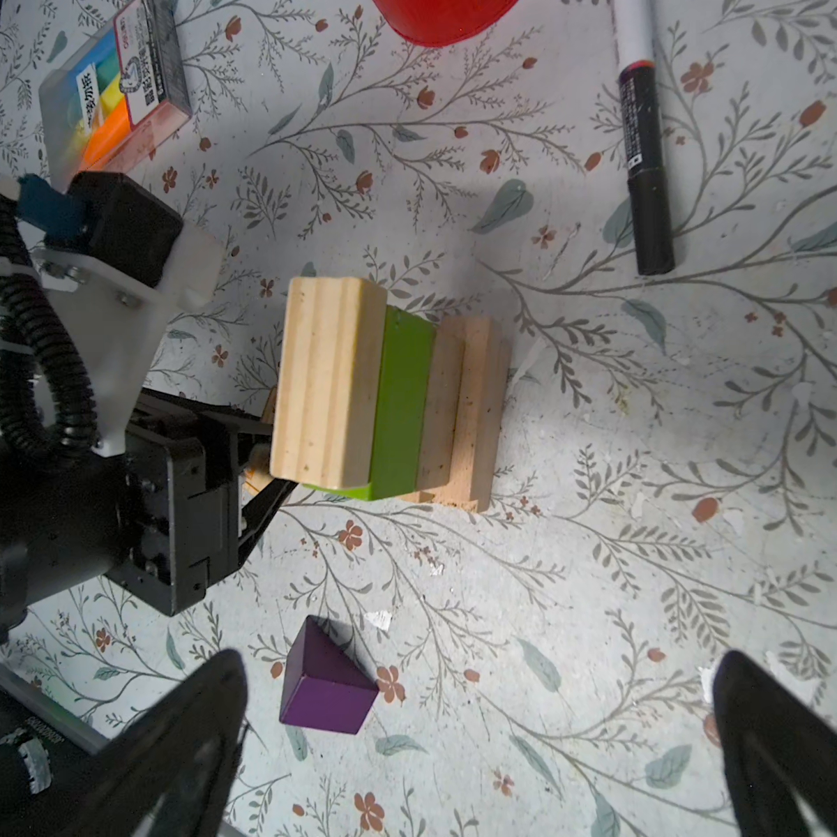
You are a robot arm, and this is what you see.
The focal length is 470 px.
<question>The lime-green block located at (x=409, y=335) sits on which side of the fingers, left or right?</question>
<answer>left</answer>
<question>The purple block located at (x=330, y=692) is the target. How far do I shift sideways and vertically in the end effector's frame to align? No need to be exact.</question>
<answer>left: 7cm, down: 14cm</answer>
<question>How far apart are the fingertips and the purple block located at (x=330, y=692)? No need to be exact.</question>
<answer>18cm</answer>
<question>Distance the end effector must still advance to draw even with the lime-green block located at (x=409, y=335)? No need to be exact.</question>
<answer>9cm</answer>
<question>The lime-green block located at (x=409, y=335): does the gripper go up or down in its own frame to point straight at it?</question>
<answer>up</answer>
